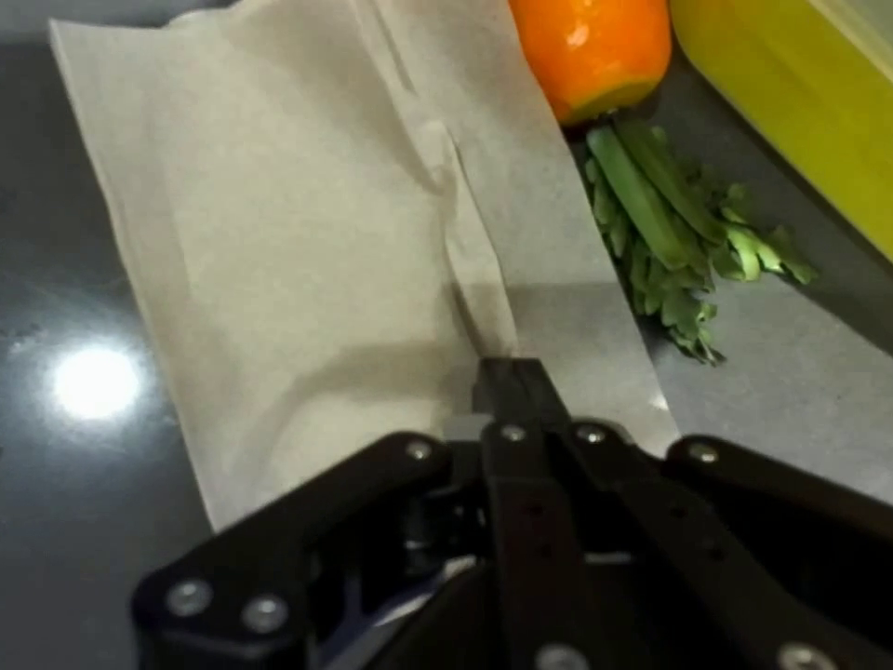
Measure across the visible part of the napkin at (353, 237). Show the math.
Physical size: about 11.7 cm
Endpoints: (140, 309), (575, 164)
Size in the image = sqrt((575 - 140)^2 + (309 - 164)^2) = 459 px
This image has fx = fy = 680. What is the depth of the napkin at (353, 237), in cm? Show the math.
Distance from the camera = focal length * physical size / size in the image = 680 * 11.7 / 459 = 17.3 cm
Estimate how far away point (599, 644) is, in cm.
7.1
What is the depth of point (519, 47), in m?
0.167
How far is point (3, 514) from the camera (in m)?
0.181
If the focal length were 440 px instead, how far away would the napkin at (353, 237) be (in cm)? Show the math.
Distance from the camera = focal length * physical size / size in the image = 440 * 11.7 / 459 = 11.2 cm
